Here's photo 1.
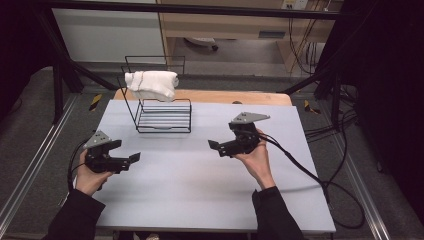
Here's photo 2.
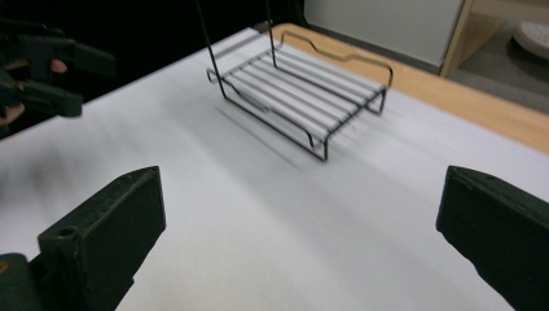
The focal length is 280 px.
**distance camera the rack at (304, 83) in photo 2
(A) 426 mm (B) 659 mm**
(A)

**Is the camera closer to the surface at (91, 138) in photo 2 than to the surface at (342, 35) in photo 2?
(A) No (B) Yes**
(B)

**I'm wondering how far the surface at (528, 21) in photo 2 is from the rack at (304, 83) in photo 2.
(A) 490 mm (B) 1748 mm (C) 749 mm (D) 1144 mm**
(D)

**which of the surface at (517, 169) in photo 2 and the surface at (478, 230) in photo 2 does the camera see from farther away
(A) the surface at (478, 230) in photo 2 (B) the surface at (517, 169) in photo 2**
(B)

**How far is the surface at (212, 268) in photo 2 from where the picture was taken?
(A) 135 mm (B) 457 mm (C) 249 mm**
(C)

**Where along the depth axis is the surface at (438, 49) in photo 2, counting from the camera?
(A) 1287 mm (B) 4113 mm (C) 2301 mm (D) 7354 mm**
(A)

